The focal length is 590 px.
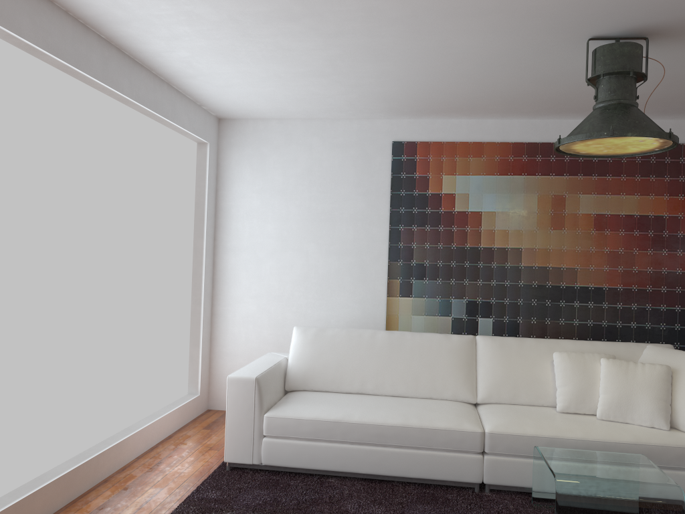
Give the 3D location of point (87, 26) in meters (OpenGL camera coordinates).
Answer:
(-1.34, 1.21, -3.13)

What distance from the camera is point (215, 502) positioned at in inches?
124

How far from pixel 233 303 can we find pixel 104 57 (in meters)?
2.37

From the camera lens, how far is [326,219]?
16.4 ft

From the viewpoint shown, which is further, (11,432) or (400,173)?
(11,432)

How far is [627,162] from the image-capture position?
4649 mm

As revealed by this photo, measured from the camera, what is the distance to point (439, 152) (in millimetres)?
4850

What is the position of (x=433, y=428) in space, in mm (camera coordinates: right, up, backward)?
(524, -992, -3428)

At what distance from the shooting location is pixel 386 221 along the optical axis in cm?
492

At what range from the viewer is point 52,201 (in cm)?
618

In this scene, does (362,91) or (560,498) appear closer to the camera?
(560,498)

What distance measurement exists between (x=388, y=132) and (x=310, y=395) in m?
2.25

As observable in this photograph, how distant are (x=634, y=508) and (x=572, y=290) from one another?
2.28 metres

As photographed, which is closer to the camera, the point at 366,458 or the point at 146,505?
the point at 146,505

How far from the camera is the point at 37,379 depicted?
5849mm

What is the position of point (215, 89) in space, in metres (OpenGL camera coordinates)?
(-0.90, 1.19, -4.22)

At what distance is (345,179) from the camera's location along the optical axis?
4.97 metres

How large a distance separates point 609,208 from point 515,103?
1174 mm

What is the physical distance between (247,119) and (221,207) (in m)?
0.79

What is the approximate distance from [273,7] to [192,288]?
107 inches

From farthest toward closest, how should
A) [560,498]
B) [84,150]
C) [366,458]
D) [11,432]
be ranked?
[84,150] → [11,432] → [366,458] → [560,498]

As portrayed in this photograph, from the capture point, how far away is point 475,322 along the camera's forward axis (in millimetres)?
4794

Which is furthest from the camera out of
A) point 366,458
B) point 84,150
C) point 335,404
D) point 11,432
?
point 84,150
